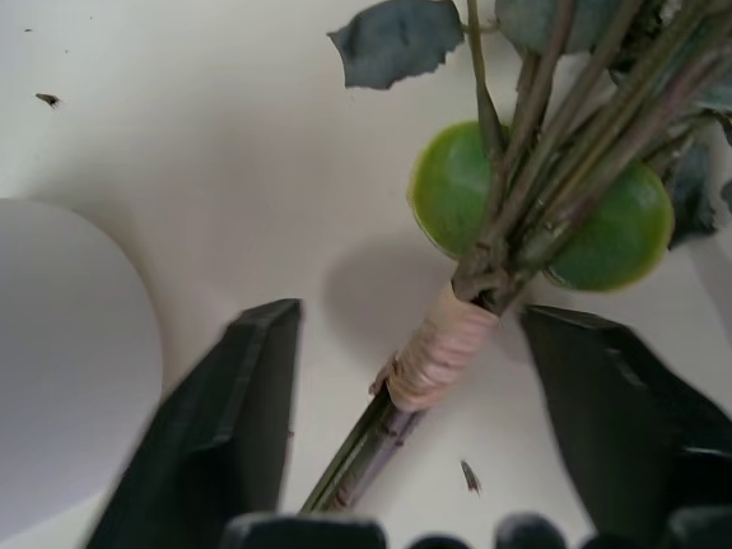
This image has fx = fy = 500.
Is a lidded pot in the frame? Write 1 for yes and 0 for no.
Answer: 0
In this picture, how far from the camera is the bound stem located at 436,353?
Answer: Around 96 mm.
